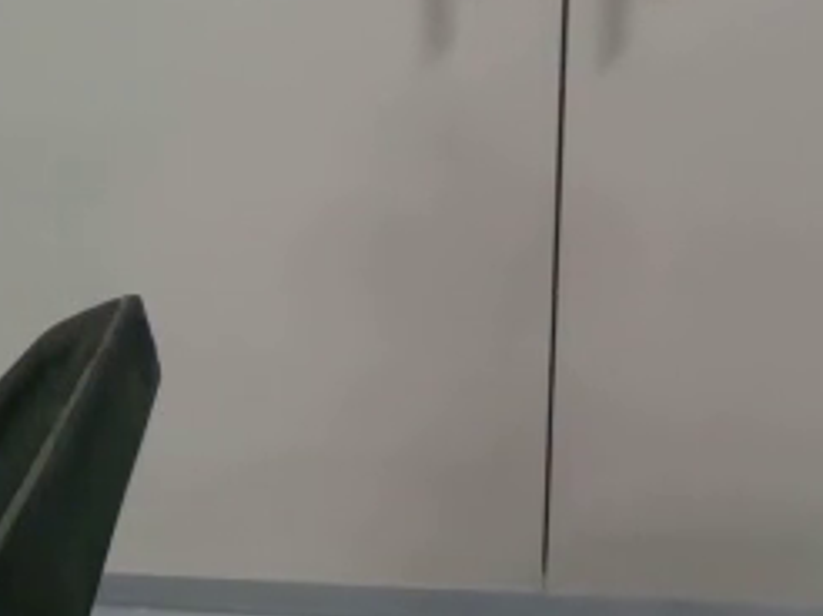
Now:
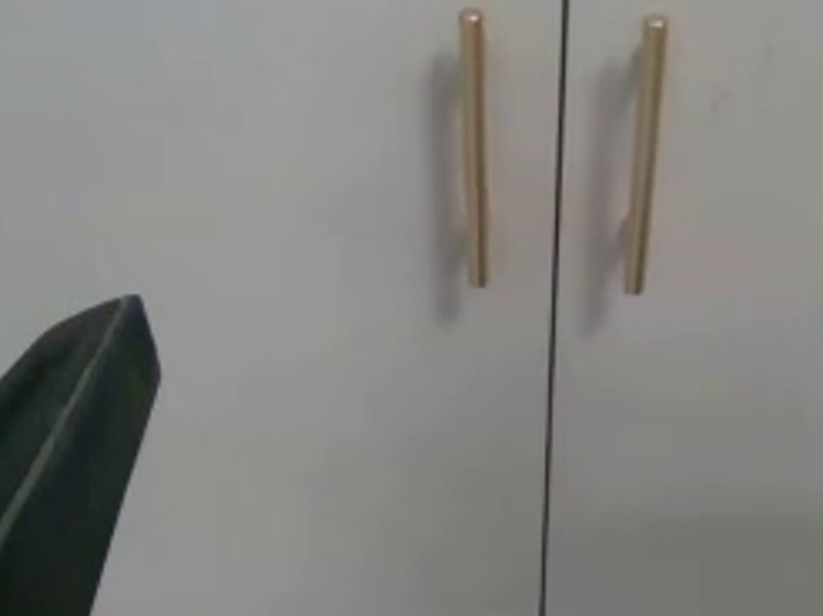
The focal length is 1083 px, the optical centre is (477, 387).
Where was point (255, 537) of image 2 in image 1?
[220, 356]
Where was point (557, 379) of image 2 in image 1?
[568, 131]
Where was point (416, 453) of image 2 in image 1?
[403, 237]
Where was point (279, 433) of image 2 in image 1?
[244, 213]
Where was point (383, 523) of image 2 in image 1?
[366, 334]
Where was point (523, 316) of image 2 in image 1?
[528, 41]
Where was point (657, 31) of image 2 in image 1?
out of view
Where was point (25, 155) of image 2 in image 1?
out of view
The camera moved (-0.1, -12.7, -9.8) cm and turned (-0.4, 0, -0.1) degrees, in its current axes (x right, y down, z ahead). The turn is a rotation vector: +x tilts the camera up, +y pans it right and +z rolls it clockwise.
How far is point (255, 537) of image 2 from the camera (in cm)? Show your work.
Match in image 1: (220, 356)
Lens distortion: small
With the camera's turn undone = (220, 356) rotated by (0.4, 0, 0.1) degrees = (220, 348)
Disparity in y = 348 - 537 = -189 px
Pixels from centre = 348 - 387 = -39 px
Depth = (focal length * move down - pixels from centre * move ahead) / disparity = (1083 * (-12.7) - (-39) * (-9.8)) / (-189) = (-13754.1 - 382.2) / (-189) = -14136.3 / (-189) = 74.8 cm
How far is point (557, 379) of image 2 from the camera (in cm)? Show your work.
Match in image 1: (568, 131)
Lens distortion: small
With the camera's turn undone = (568, 131) rotated by (0.4, 0, 0.1) degrees = (569, 123)
Disparity in y = 123 - 379 = -256 px
Pixels from centre = 123 - 387 = -264 px
Depth = (focal length * move down - pixels from centre * move ahead) / disparity = (1083 * (-12.7) - (-264) * (-9.8)) / (-256) = (-13754.1 - 2587.2) / (-256) = -16341.3 / (-256) = 63.8 cm
